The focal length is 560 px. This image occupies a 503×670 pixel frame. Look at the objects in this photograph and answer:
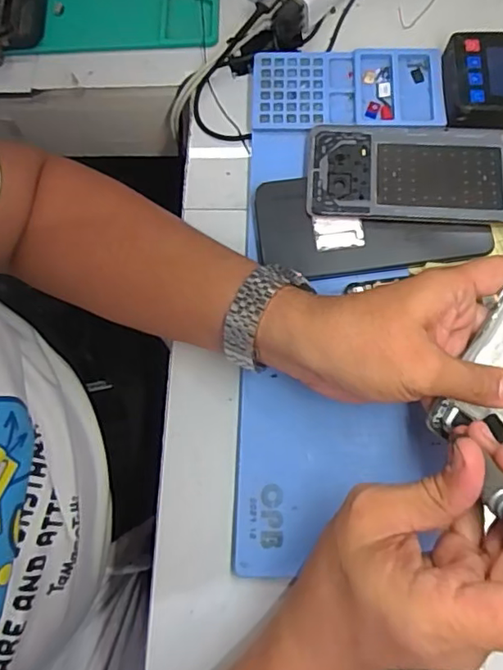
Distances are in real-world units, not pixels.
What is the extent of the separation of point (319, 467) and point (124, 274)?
177 millimetres

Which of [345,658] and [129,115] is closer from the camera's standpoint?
[345,658]

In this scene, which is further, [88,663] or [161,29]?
[88,663]

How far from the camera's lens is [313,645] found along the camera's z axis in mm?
283

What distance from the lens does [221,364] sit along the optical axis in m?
0.403

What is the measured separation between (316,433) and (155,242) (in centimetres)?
16.5

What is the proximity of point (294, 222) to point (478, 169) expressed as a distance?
0.460 feet

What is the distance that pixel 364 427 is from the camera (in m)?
0.379

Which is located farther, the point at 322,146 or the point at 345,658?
the point at 322,146

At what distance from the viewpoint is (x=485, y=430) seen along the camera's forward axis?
0.963 ft

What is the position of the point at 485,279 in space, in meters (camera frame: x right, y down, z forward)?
(0.135, -0.032, 0.315)

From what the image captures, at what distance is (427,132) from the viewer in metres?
0.399

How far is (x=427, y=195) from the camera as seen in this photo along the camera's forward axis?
1.279 feet

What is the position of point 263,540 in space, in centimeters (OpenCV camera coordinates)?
(0.9, 12.5, 37.0)

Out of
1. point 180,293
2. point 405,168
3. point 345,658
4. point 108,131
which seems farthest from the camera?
point 108,131

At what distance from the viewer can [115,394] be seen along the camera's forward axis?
1.583 ft

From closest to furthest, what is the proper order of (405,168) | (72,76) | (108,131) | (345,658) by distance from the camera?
1. (345,658)
2. (405,168)
3. (72,76)
4. (108,131)

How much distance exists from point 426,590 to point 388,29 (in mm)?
427

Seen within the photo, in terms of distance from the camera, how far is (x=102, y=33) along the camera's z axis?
1.547ft

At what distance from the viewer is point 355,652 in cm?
26.9

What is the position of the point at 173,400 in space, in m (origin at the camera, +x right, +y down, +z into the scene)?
(-0.053, 0.043, 0.403)

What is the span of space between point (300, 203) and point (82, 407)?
23.2 centimetres

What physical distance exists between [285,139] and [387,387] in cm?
22.6
